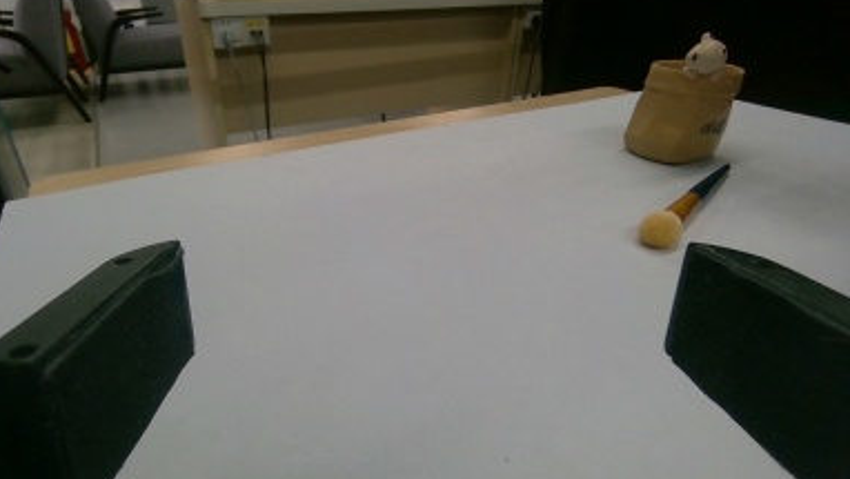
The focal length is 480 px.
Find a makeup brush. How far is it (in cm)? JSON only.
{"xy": [661, 223], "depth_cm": 30.6}
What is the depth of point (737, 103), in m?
0.601
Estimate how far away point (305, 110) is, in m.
1.699
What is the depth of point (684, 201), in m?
0.338
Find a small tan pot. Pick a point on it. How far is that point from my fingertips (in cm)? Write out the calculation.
Where the fingertips would meet: pixel (421, 260), depth ≈ 11.2 cm
Small tan pot: pixel (675, 132), depth ≈ 41.7 cm
Ahead = object depth - fingertip depth = 41.7 - 11.2 = 30.5 cm
Right of the fingertips ≈ 24.8 cm
Down from the fingertips ≈ -10.6 cm
Distance = √(ahead² + right² + down²) = √(30.5² + 24.8² + (-10.6)²) = 40.7 cm
